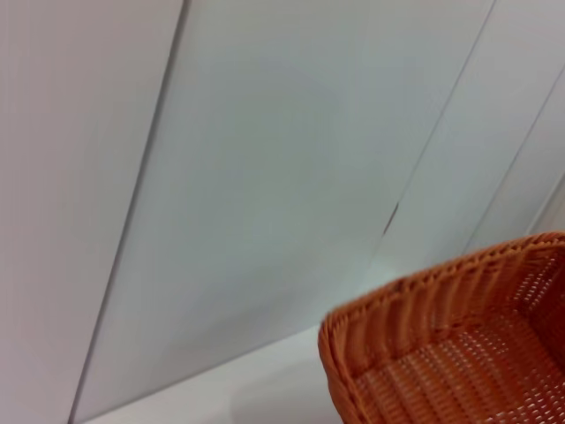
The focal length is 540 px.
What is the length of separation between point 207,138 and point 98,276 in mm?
121

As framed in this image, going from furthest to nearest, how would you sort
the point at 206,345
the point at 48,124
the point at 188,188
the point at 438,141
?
the point at 438,141, the point at 206,345, the point at 188,188, the point at 48,124

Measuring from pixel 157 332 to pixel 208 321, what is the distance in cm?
6.7

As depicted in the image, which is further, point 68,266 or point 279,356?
point 279,356

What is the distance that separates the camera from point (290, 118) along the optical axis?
17.31 inches

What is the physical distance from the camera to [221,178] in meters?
0.413

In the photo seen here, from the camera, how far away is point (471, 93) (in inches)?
28.22

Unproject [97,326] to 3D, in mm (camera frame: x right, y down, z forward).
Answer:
(-132, 83, 400)

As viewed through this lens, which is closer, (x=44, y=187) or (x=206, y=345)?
(x=44, y=187)

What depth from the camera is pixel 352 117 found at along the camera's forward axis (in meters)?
0.514

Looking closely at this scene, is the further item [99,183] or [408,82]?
[408,82]

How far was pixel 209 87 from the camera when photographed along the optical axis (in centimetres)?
35.3

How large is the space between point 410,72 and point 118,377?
1.325 feet

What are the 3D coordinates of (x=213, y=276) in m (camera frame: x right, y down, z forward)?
(-0.057, 0.056, 0.482)

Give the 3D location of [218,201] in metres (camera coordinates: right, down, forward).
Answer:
(-0.046, -0.010, 0.426)

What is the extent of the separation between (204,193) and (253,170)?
0.053m

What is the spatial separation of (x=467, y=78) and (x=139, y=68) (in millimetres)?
496

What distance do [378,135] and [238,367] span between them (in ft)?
0.927

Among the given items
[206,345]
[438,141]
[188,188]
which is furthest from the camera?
[438,141]

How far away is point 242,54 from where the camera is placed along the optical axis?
35.9 cm

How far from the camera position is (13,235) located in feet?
0.997

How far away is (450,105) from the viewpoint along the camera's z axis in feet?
2.242

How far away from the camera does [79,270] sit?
0.355m
